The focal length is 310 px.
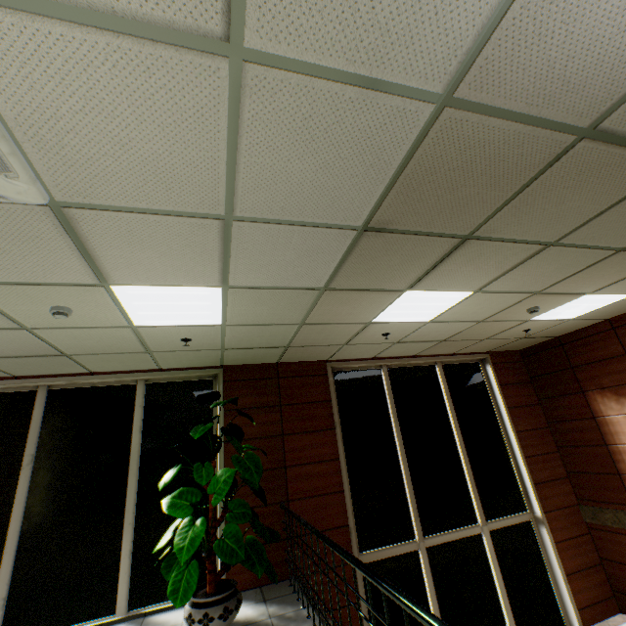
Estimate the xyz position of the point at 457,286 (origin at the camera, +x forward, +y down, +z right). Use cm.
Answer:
(366, -31, 169)

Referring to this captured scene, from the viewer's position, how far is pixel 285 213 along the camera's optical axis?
2164mm

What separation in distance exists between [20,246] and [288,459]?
4603 millimetres

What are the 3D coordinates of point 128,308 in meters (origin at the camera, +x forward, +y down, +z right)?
(3.17, -0.04, -1.87)

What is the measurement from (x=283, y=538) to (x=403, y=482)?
239 cm

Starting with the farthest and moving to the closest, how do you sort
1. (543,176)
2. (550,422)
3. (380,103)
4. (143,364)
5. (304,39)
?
(550,422), (143,364), (543,176), (380,103), (304,39)

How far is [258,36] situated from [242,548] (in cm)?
434

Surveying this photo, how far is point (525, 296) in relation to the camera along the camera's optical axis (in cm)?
427

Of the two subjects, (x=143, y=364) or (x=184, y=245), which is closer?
(x=184, y=245)

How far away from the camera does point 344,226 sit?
2396 mm

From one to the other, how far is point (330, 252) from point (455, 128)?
4.14 feet

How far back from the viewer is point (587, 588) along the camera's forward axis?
5797 mm

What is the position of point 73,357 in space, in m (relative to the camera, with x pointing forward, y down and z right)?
(4.30, 0.61, -3.29)

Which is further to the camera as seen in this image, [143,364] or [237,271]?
[143,364]

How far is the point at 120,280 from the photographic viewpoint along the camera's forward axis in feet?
8.79

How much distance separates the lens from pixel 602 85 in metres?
1.58

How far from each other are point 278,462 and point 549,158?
17.1ft

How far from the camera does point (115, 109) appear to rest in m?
1.40

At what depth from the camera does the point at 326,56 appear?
1310 mm

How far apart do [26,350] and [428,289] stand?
195 inches

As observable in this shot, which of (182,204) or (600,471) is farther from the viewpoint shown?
(600,471)

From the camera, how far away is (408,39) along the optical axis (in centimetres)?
129

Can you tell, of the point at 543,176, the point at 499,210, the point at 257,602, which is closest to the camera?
the point at 543,176
